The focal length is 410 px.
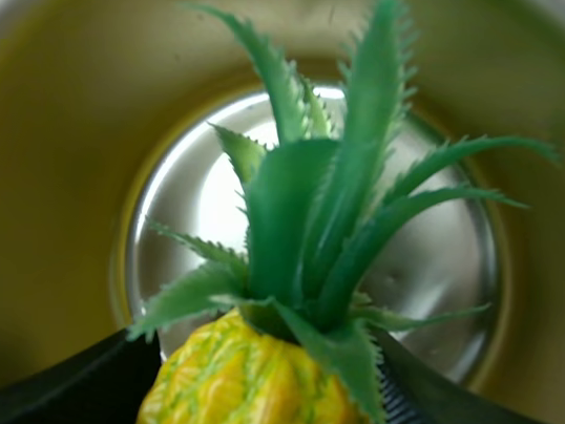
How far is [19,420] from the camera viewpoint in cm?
6.5

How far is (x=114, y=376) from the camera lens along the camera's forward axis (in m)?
0.09

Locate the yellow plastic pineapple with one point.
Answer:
(242,412)

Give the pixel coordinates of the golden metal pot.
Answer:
(60,182)

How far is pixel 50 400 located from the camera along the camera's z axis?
0.237 feet

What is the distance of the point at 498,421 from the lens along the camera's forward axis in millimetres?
59

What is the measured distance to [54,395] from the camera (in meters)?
0.07

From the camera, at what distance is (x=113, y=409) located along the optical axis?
90mm

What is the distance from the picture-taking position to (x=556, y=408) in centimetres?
12.2

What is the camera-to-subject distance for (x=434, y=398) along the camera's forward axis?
6.9 cm
